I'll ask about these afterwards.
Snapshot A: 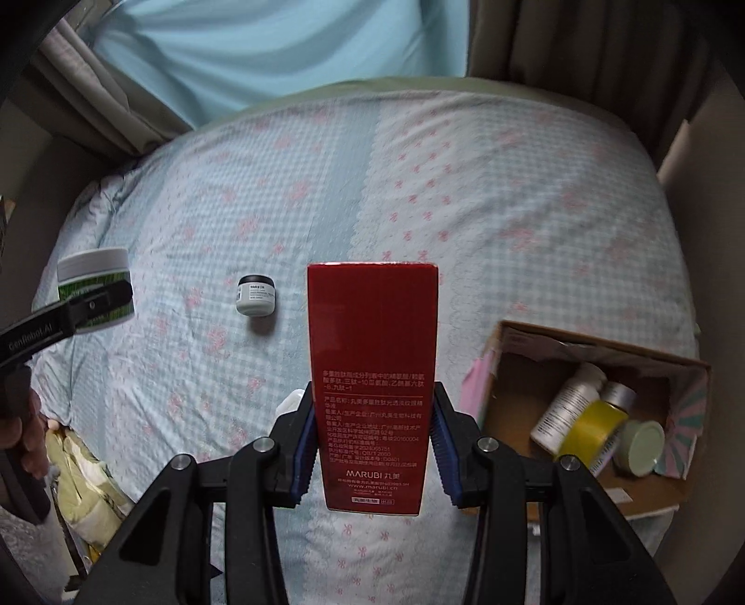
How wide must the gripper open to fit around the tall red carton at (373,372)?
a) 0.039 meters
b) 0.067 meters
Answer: a) 0.039 meters
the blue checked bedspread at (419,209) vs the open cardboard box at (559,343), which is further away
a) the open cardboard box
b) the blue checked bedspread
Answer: b) the blue checked bedspread
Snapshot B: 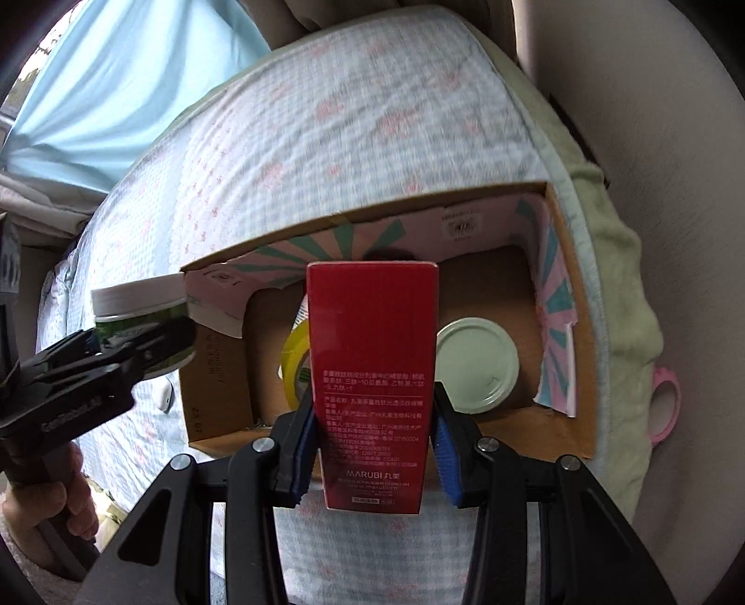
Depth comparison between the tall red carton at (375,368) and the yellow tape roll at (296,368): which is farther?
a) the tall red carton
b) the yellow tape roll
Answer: b) the yellow tape roll
